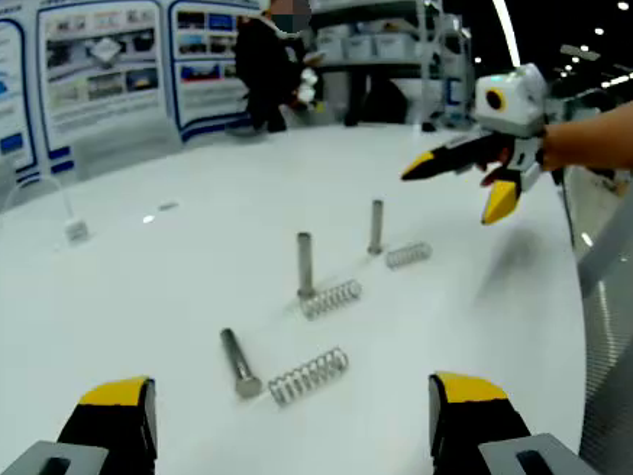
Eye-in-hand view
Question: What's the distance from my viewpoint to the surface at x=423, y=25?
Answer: 1772 mm

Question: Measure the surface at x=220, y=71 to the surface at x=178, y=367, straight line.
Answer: 2539 mm

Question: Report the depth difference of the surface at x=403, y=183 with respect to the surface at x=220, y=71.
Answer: -1592 mm

